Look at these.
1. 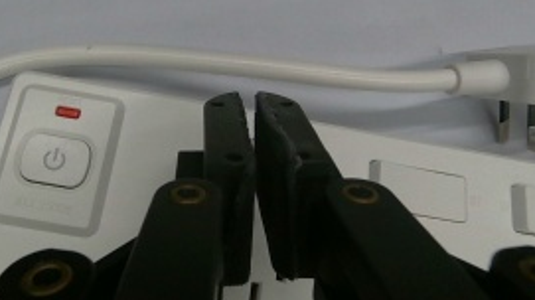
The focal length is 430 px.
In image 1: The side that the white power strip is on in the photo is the right.
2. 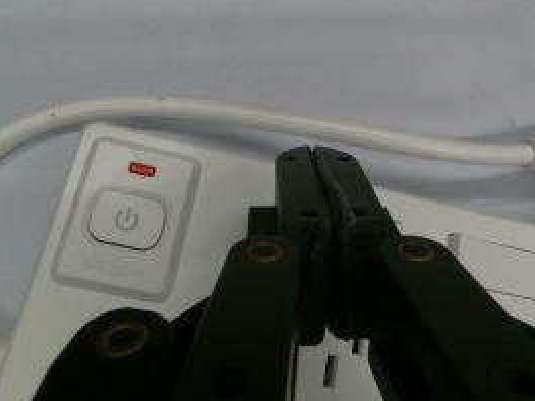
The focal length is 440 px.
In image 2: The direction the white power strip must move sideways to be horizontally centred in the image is right.
